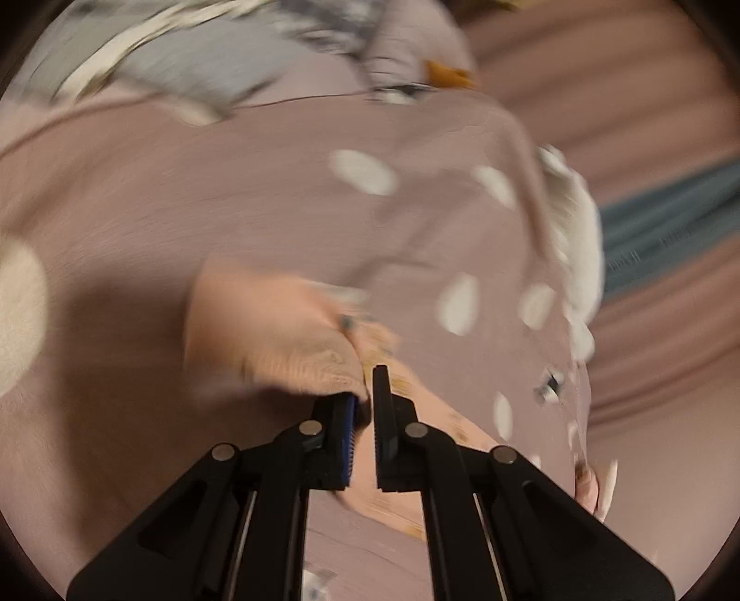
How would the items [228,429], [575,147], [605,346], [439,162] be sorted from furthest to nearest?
[605,346]
[575,147]
[439,162]
[228,429]

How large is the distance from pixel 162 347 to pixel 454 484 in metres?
0.13

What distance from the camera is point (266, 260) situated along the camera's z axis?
0.575 feet

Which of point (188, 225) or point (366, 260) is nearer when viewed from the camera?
point (188, 225)

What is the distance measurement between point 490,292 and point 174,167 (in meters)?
0.36

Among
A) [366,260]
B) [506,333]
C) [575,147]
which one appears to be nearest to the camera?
[366,260]

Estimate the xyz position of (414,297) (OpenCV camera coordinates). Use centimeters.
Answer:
(4.0, -0.6, 25.4)

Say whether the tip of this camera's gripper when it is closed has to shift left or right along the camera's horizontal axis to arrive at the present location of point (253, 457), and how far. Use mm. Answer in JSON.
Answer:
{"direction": "left", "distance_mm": 33}

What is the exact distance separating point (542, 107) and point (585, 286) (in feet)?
2.73

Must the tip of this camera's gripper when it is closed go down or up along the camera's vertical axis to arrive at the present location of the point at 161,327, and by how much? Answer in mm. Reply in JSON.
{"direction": "up", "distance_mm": 23}

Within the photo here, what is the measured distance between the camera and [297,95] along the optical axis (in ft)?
0.86

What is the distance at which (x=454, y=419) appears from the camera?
0.882 ft

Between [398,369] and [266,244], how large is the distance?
142 mm

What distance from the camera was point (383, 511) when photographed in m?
0.17

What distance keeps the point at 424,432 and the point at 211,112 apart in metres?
0.24

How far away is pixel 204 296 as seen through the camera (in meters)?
0.13

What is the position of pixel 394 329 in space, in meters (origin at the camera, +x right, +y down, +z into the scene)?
(0.020, 0.022, 0.238)

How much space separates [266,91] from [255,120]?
0.06 metres

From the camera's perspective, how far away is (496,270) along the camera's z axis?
0.34 metres

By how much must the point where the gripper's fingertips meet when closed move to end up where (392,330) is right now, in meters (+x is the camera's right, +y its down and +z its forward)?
(0.019, -0.012, 0.106)

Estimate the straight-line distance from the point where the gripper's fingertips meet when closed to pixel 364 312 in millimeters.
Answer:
91

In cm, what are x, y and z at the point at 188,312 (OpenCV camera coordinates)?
(-9.5, 0.5, 12.7)

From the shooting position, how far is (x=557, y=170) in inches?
16.10

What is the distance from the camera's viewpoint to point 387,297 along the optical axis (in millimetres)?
236

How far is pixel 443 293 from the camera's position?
0.28 metres

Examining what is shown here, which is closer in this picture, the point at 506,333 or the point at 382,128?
the point at 382,128

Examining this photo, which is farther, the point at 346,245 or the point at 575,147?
the point at 575,147
